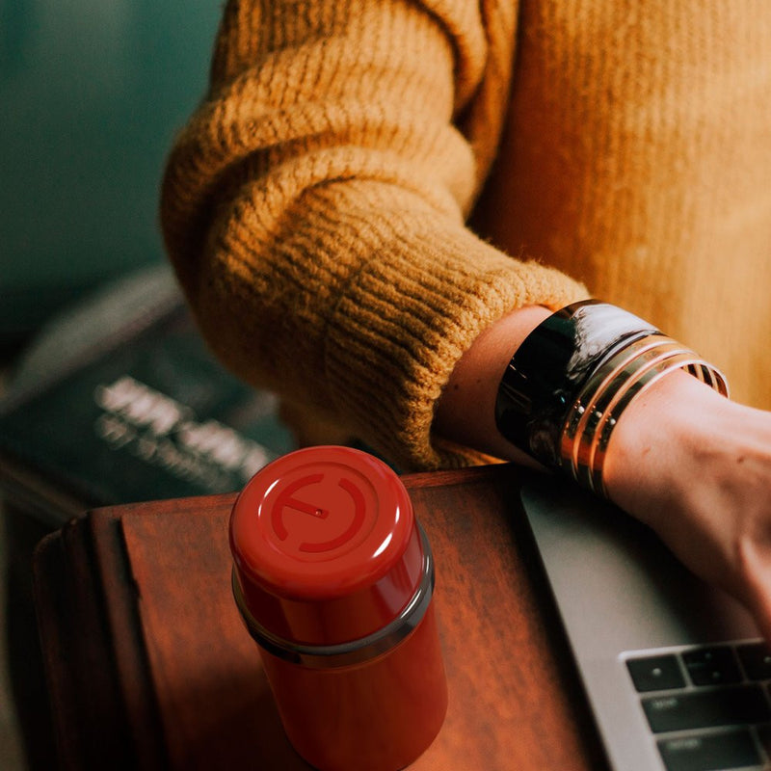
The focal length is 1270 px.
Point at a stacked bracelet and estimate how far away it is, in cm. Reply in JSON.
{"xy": [584, 385], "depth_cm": 56.3}
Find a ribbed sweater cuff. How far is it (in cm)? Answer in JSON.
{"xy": [423, 332], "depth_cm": 59.9}
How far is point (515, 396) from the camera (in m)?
0.58
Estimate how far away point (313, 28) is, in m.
0.69
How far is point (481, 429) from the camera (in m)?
0.61
